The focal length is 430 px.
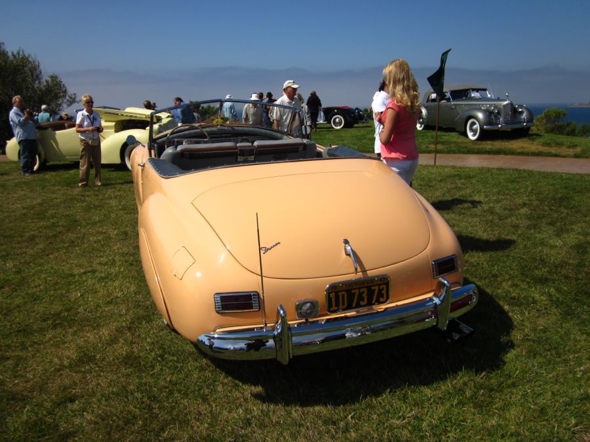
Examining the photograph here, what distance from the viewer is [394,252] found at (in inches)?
91.8

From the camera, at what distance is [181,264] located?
7.42ft

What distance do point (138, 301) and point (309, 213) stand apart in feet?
6.17

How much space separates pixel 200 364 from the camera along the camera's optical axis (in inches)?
106

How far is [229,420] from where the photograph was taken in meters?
2.21

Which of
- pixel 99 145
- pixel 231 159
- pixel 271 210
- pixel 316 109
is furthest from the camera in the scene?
pixel 316 109

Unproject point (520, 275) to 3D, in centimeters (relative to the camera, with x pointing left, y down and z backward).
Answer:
(-192, 46, -368)

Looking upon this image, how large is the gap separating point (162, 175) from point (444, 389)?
2.22 meters

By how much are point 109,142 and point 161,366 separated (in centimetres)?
803

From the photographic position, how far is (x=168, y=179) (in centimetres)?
295

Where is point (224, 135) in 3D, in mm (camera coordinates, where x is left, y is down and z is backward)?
(696, -842, -4273)

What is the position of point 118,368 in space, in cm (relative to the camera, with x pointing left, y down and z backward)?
(108, 90, -265)

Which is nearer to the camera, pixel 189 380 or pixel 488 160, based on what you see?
pixel 189 380

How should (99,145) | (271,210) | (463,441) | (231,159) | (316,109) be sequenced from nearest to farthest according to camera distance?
1. (463,441)
2. (271,210)
3. (231,159)
4. (99,145)
5. (316,109)

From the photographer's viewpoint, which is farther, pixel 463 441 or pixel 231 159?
pixel 231 159

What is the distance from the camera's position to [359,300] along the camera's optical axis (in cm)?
224

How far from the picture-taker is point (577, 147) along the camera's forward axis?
10.7 m

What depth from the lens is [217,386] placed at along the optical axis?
248cm

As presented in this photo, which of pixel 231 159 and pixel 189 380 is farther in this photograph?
pixel 231 159

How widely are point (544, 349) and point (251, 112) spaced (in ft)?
10.5

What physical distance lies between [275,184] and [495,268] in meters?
2.30

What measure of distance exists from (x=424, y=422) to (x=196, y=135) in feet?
10.7

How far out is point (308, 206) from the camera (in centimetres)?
247
